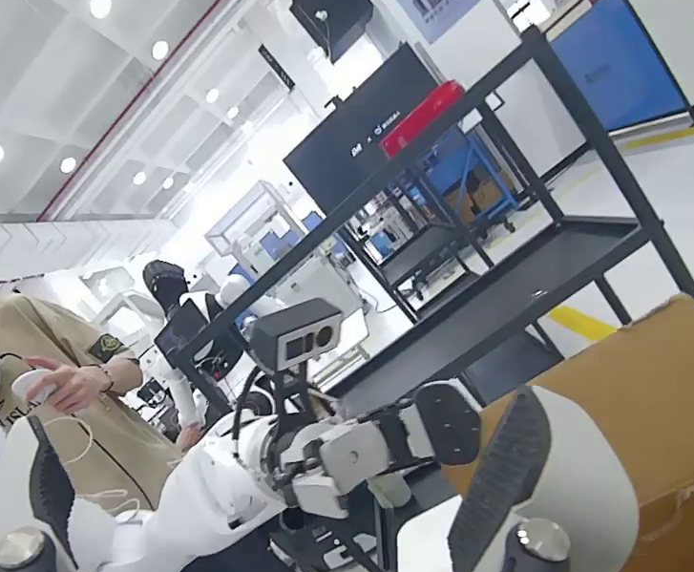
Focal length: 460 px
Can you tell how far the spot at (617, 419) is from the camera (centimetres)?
I'd estimate 35.4 centimeters.
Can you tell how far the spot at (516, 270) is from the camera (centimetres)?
I'd say 99.2 centimeters.
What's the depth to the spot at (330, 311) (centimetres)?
It's roughly 35.6 centimeters from the lens.
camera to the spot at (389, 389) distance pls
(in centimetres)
It's about 86.6 centimeters away.
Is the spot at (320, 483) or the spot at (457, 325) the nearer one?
The spot at (320, 483) is nearer.
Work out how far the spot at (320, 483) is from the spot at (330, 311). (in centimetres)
12.7 centimeters
